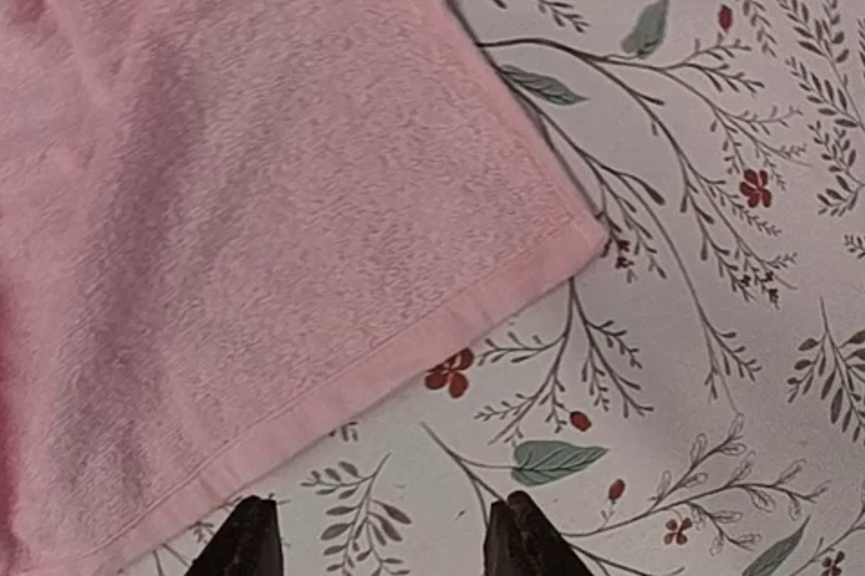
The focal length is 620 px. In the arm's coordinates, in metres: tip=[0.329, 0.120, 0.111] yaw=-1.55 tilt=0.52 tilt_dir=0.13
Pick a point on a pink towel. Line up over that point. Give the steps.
Pink towel: at (210, 183)
Spot straight below the gripper: (399, 391)
Gap right in the picture: about -0.063 m
Gap up in the picture: about 0.070 m
Picture right, in the arm's axes = (cos(yaw), sin(yaw)) = (cos(-1.55), sin(-1.55)) = (0.021, -1.000)
Picture up, in the arm's axes = (-sin(yaw), cos(yaw)) = (1.000, 0.021)
Move = gap right * picture right + gap up * picture up = -0.063 * (0.021, -1.000) + 0.070 * (1.000, 0.021) = (0.069, 0.064) m
Target = tip + move = (0.329, 0.120) + (0.069, 0.064) = (0.398, 0.184) m
Distance to move = sqrt(0.069^2 + 0.064^2) = 0.094 m
Lined up before the move (within 0.02 m)? 0.094 >= 0.02, so no
